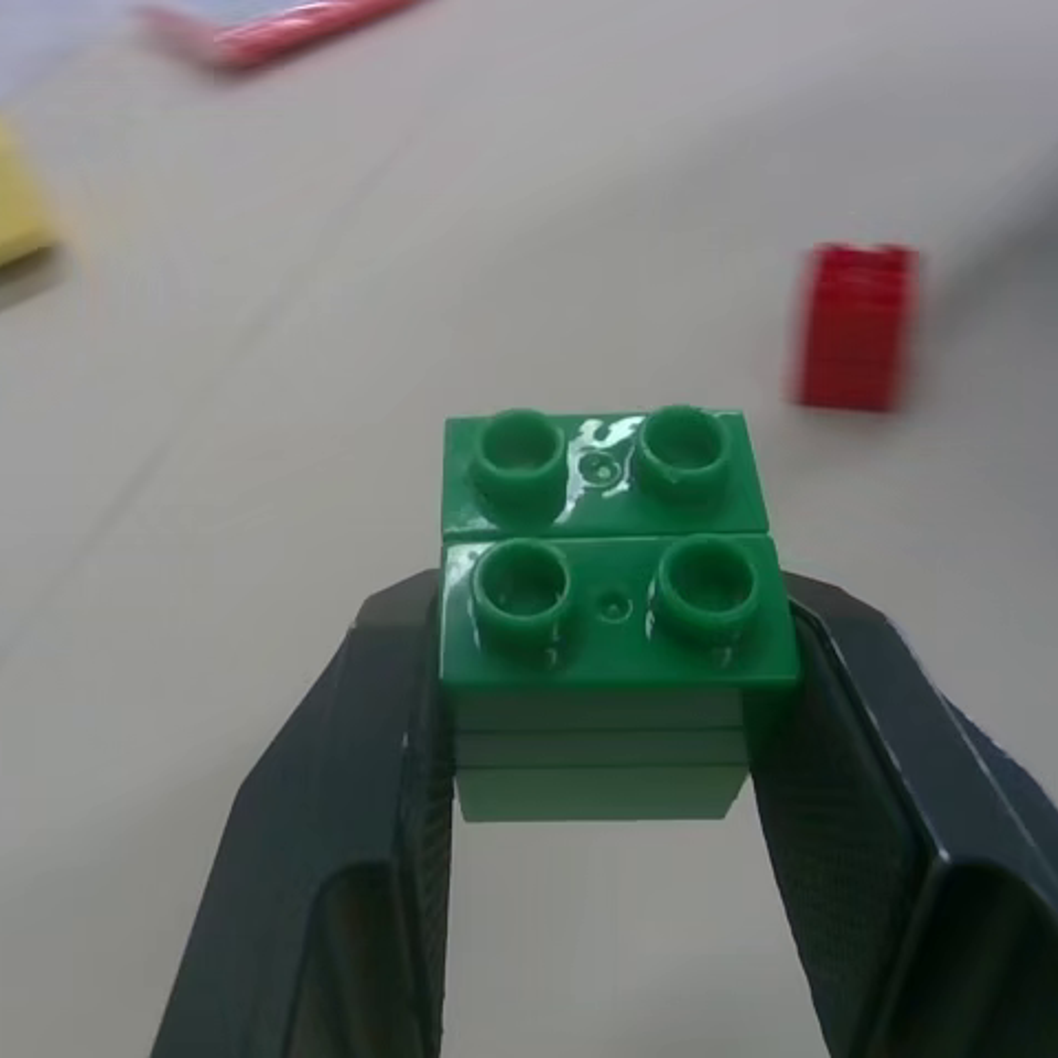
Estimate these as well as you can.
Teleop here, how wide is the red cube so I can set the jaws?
30 millimetres
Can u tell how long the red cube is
47 millimetres
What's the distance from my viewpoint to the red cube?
251 millimetres
